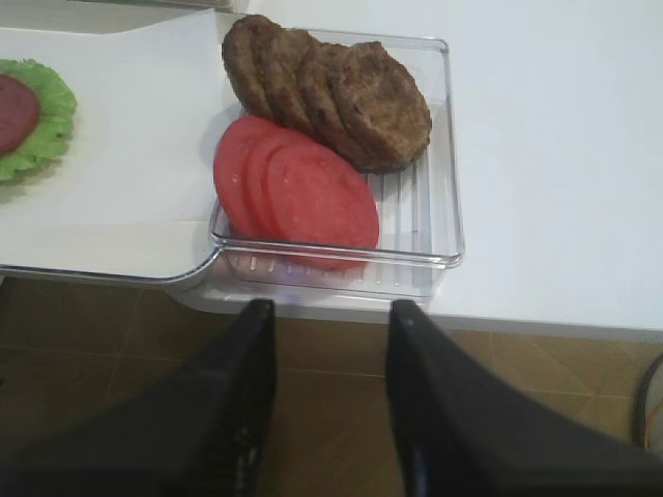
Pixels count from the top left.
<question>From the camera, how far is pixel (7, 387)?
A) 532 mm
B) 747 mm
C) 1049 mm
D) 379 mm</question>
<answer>C)</answer>
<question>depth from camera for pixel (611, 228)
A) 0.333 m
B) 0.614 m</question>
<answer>A)</answer>
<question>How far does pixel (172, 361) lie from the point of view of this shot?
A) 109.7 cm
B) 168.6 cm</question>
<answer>A)</answer>
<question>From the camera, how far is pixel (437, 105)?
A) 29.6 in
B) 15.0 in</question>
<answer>B)</answer>
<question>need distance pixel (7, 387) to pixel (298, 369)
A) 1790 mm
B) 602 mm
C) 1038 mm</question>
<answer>B)</answer>
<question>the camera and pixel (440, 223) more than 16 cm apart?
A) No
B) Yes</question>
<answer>B)</answer>
